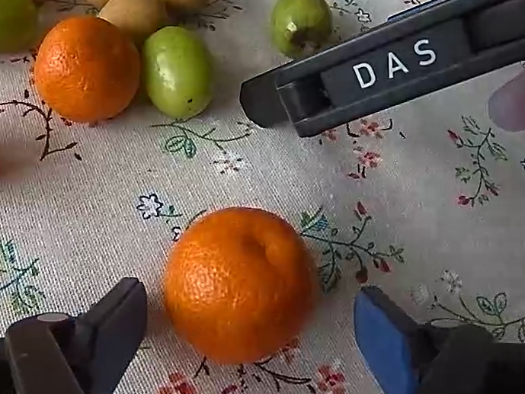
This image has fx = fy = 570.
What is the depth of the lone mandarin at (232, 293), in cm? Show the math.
Real size ≈ 3.9 cm
Edge pixels: (193, 346), (287, 222)
Size in pixels = √((287 - 193)² + (346 - 222)²) = 156 px
Distance = focal length × real size / size in pixels = 570 × 3.9 / 156 = 14.2 cm
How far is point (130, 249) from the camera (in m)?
0.17
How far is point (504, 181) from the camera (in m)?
0.22
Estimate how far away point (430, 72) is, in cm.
12.4
